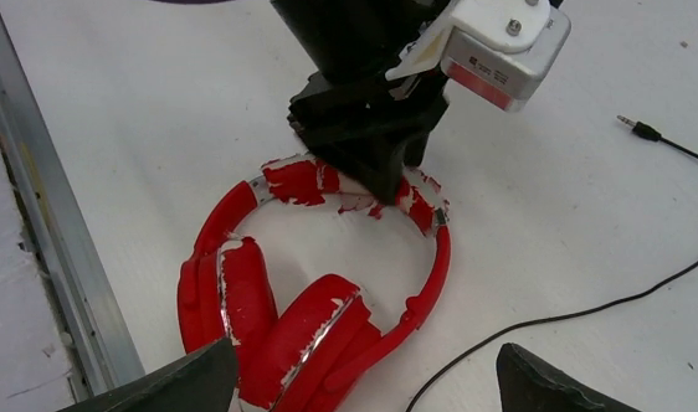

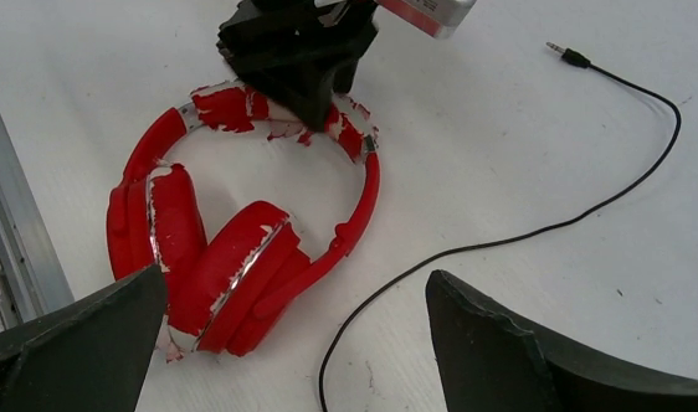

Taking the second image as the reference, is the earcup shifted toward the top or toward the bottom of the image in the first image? toward the bottom
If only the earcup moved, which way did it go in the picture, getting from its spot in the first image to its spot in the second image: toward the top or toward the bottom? toward the top
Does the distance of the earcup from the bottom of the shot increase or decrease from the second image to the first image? decrease
